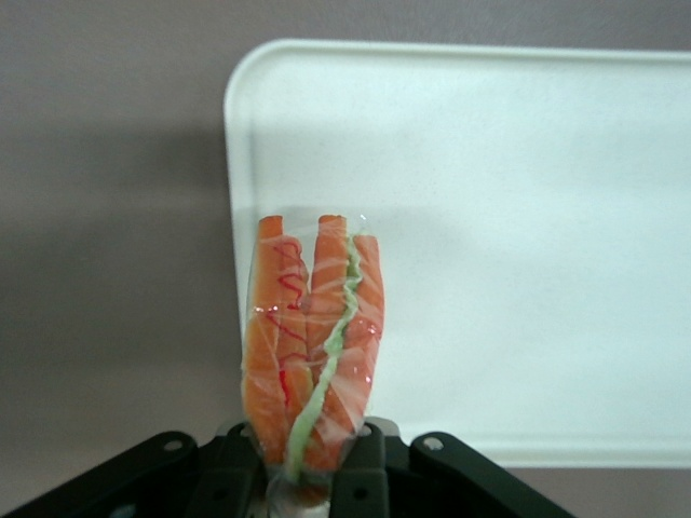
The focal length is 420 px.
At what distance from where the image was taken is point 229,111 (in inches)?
8.53

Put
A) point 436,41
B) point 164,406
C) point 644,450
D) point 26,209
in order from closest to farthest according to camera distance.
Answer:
1. point 436,41
2. point 26,209
3. point 164,406
4. point 644,450

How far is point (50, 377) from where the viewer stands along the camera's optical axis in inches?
10.87

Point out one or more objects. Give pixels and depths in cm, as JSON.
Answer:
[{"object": "tray", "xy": [518, 206], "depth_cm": 23.9}, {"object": "sandwich", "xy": [311, 340], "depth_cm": 13.0}]

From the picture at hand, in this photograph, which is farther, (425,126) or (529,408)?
(529,408)

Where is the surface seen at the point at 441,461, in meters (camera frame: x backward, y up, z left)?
(-0.102, -0.048, -0.023)

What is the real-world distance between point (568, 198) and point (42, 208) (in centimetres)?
29.8

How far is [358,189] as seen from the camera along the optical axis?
0.23 meters

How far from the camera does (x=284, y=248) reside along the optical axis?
15.1 centimetres

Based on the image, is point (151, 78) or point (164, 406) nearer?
point (151, 78)

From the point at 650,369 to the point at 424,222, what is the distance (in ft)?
0.63

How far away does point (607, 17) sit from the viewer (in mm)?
206

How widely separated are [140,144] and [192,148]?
0.03m

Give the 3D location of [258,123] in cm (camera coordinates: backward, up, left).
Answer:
(-21.8, 7.4, 4.7)

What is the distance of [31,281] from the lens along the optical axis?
0.823 ft

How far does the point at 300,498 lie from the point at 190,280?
0.17m

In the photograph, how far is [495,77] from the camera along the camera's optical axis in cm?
21.4

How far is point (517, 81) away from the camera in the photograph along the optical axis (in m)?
0.21
